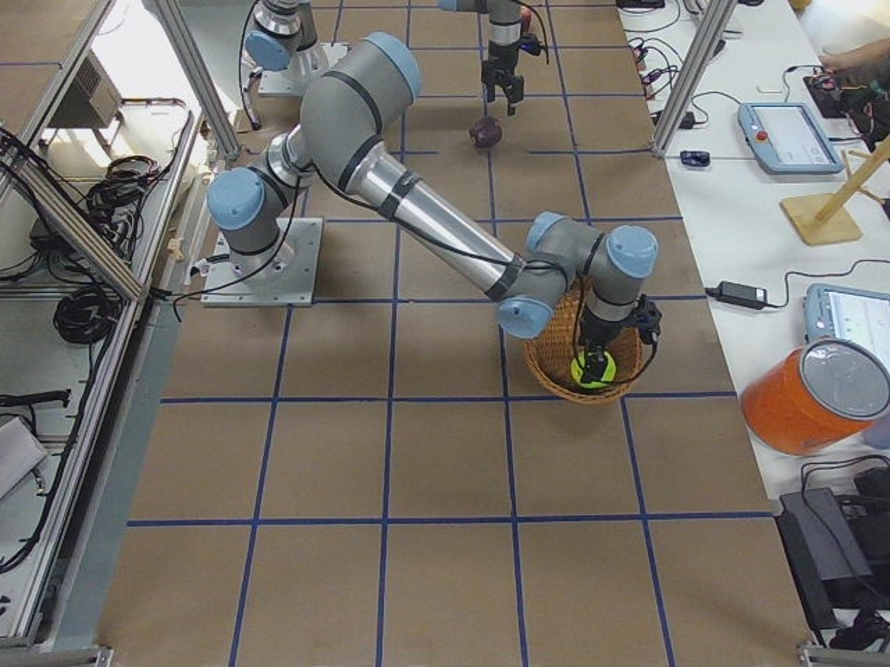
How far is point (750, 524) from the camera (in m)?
0.936
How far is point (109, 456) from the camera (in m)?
1.835
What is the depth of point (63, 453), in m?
1.676
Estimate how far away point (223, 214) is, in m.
1.020
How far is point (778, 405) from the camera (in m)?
0.993
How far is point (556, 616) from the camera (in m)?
0.869
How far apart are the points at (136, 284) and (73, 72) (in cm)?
74.4
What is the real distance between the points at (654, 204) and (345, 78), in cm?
90.7
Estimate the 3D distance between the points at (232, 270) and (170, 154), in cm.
152.4
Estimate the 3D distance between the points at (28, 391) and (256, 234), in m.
1.322
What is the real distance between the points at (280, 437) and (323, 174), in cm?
55.2
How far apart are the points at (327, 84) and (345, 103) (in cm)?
3.6
